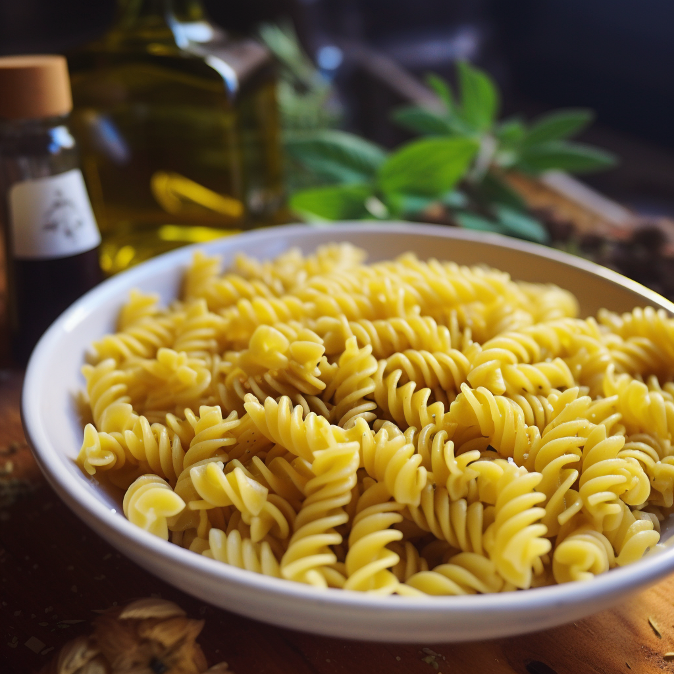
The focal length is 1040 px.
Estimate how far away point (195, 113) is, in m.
0.427
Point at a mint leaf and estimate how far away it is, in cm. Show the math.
Location: (564, 158)
Endpoints: (520, 158), (615, 158)
Size in the image = 615 − 520 = 95 px
Actual size ≈ 4.4 cm
Depth = focal length × actual size / size in the image = 1040 × 4.4 / 95 = 48.2 cm
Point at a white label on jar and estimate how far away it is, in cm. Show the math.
Location: (52, 217)
Endpoints: (11, 223), (92, 211)
Size in the image = √((92 − 11)² + (223 − 211)²) = 82 px
Actual size ≈ 2.9 cm
Depth = focal length × actual size / size in the image = 1040 × 2.9 / 82 = 36.8 cm
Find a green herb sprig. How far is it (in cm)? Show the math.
Location: (442, 161)
Endpoints: (291, 183), (612, 156)
Size in the image = √((612 − 291)² + (183 − 156)²) = 322 px
Actual size ≈ 14.6 cm
Depth = focal length × actual size / size in the image = 1040 × 14.6 / 322 = 47.2 cm
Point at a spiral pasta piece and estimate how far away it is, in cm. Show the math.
Location: (321, 516)
Endpoints: (304, 581), (343, 443)
Size in the image = √((343 − 304)² + (581 − 443)²) = 143 px
Actual size ≈ 3.7 cm
Depth = focal length × actual size / size in the image = 1040 × 3.7 / 143 = 26.9 cm
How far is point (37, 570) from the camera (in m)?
0.298
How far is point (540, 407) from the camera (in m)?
0.298
